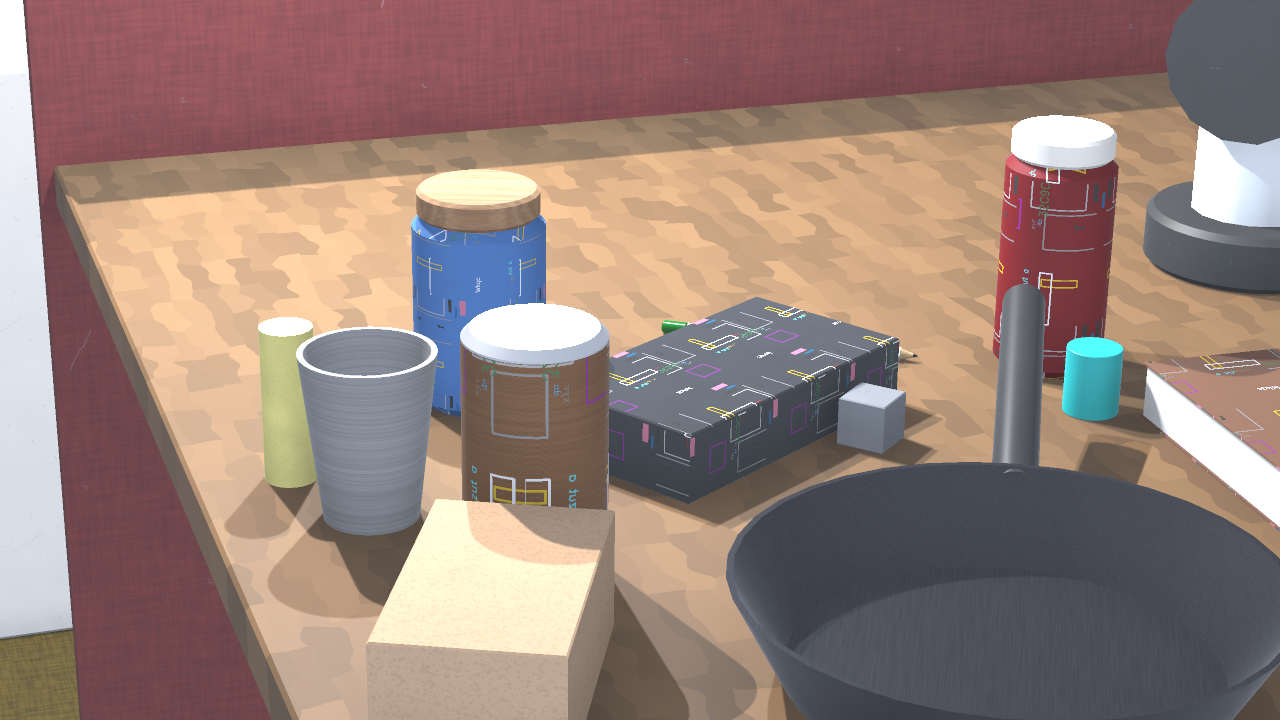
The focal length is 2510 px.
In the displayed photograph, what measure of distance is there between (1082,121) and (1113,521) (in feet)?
1.003

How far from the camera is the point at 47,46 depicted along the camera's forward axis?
1694 mm

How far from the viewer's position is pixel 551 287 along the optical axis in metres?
1.511

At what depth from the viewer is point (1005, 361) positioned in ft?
4.091

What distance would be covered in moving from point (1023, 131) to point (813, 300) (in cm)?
19.8

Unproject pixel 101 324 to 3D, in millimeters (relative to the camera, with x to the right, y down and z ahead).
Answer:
(-381, -25, 1776)

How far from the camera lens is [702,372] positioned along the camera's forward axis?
1.287 metres

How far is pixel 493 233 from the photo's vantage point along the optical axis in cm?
128.4

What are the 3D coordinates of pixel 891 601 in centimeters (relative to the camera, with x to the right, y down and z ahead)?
(11.2, 10.8, 112.3)

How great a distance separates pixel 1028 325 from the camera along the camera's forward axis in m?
1.270

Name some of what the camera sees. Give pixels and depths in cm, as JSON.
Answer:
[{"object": "can", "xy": [535, 407], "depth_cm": 108.6}]

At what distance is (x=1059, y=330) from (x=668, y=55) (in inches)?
22.13

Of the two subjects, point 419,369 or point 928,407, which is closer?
point 419,369

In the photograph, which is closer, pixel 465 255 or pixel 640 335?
pixel 465 255

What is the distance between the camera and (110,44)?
170.8cm

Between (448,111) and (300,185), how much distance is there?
158mm

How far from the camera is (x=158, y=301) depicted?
1.480 m
